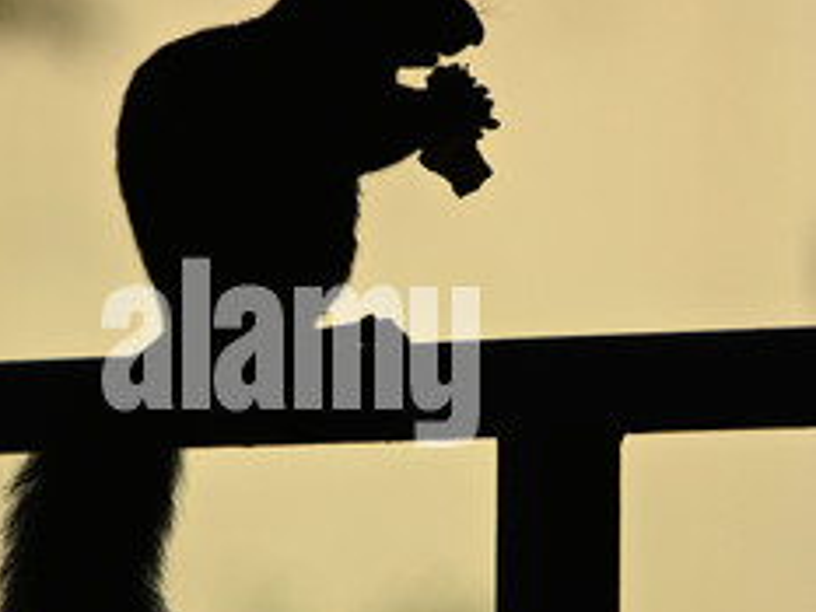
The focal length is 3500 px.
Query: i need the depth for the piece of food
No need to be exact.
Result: 146cm.
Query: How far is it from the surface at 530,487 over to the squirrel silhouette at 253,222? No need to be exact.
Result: 47cm.
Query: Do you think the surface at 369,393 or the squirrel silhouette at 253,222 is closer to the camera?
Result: The surface at 369,393.
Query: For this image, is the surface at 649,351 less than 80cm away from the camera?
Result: No.
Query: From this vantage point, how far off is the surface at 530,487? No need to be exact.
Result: 111cm.
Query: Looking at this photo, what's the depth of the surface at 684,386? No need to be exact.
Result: 110cm.
